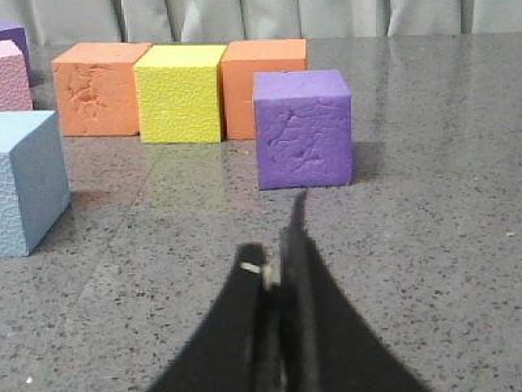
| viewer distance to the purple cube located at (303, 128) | 38 centimeters |
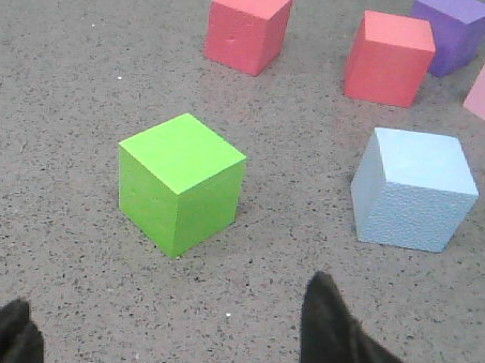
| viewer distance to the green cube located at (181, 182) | 32 centimeters |
